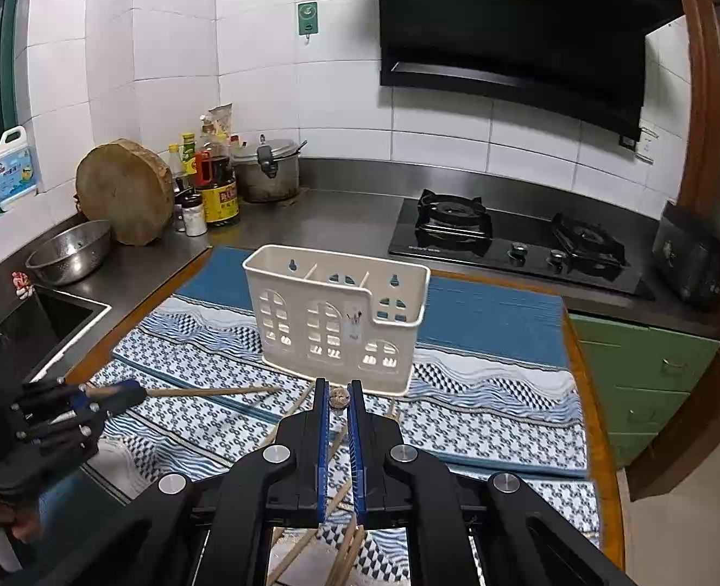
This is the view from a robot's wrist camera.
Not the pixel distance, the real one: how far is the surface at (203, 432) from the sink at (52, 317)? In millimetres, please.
About 599 mm.

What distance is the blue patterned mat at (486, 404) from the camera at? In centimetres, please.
About 36.6 cm.

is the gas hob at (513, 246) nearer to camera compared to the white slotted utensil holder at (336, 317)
No.

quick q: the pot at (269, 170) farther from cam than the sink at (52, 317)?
Yes.

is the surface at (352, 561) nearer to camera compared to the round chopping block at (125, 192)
Yes.

